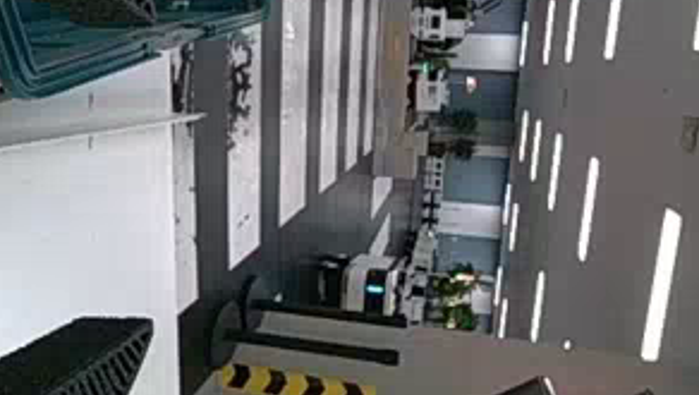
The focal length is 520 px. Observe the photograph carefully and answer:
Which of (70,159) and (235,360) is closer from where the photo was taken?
(70,159)

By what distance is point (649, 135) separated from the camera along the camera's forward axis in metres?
4.409

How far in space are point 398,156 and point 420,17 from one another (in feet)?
10.167

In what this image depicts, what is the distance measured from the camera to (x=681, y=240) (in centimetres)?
365.6

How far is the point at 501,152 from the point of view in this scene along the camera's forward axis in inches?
456.09

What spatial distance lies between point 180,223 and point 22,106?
174.9cm

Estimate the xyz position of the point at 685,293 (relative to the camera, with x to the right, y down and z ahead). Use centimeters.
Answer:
(226.8, 64.4, 351.6)

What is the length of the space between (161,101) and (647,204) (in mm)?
4618

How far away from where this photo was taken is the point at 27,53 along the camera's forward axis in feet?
0.690

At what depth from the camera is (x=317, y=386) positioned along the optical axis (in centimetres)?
252.3

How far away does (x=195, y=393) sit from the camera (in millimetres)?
2409

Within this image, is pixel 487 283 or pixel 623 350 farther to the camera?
pixel 487 283

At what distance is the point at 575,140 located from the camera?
7.074 m

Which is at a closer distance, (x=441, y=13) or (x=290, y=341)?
(x=290, y=341)

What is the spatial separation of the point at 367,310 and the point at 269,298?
3.963 feet

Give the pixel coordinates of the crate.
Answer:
[128,56]

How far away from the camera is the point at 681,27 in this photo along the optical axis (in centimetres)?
391.5

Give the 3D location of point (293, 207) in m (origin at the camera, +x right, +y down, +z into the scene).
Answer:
(-0.384, 0.062, 3.572)
